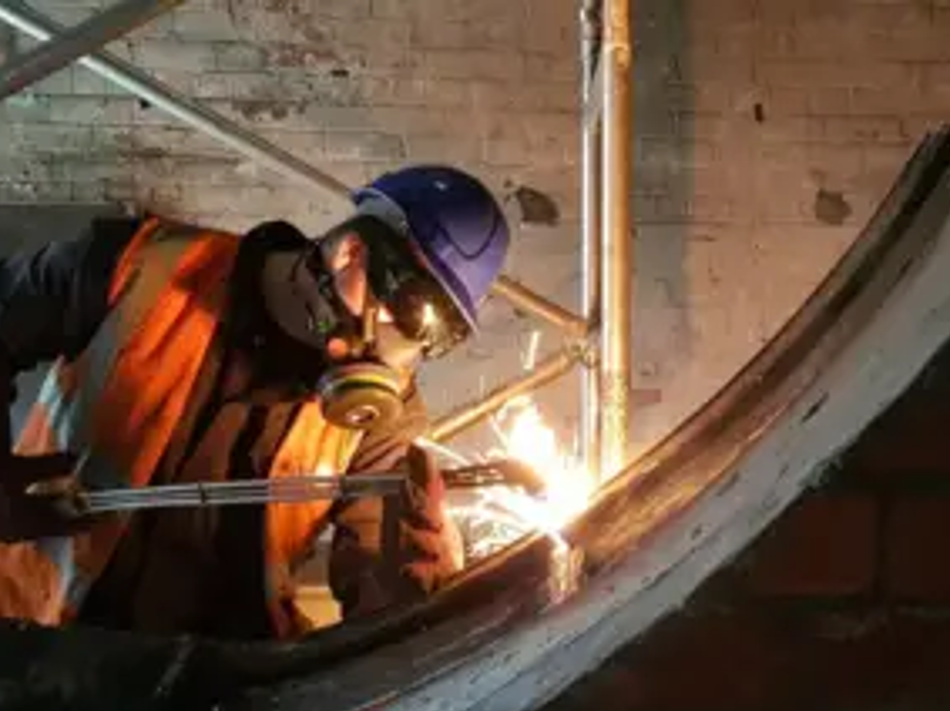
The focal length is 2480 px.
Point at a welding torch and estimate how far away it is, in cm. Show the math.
Position in the image: (270, 487)
Edges: (35, 494), (538, 481)
Size in the image = √((538 - 35)² + (494 - 481)²) = 503 px
Real size ≈ 70.0 cm
Depth = focal length · real size / size in the image = 2480 · 70.0 / 503 = 345.1 cm
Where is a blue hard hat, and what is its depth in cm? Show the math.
Position in the image: (444, 226)
Edges: (391, 172), (495, 280)
Size in the image = √((495 - 391)² + (280 - 172)²) = 150 px
Real size ≈ 22.0 cm
Depth = focal length · real size / size in the image = 2480 · 22.0 / 150 = 363.7 cm
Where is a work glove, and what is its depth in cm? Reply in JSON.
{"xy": [1, 487], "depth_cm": 342.0}
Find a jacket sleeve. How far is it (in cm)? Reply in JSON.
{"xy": [11, 326], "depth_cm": 363.9}
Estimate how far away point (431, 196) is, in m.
3.650
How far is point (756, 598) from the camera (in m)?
2.067
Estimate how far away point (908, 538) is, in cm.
207.2
